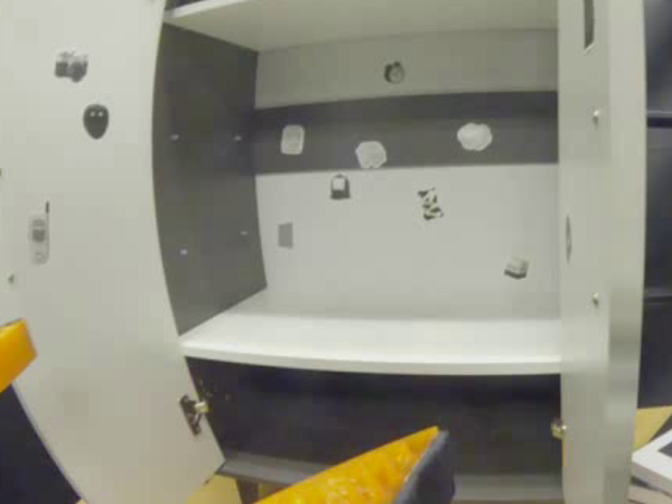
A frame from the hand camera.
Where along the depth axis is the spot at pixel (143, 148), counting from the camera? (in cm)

About 55.2 cm from the camera.

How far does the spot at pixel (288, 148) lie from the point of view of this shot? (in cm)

Looks like 80.0 cm.

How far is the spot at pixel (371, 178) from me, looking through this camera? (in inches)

Around 29.9 in.

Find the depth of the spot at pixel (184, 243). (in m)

Its depth is about 0.641 m.

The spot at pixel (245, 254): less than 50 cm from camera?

no

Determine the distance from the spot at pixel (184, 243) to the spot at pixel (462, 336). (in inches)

approx 14.9 in

